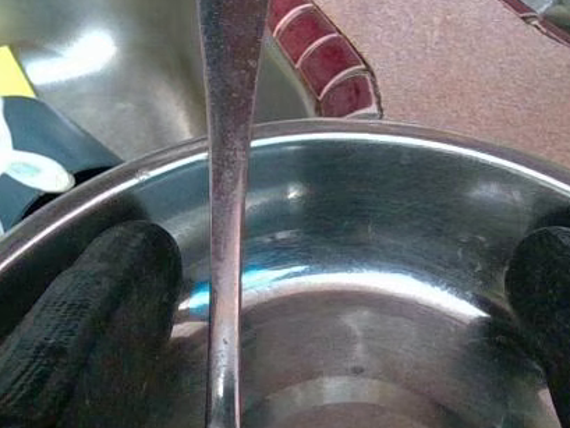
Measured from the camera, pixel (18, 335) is 7 centimeters away.
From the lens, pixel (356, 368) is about 12 centimeters away.
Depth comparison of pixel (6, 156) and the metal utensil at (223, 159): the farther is pixel (6, 156).
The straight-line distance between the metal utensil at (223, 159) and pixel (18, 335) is 5 centimeters.
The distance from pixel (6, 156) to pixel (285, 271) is 20 centimeters.
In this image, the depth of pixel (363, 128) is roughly 11 centimeters.
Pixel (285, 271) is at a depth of 13 centimeters.
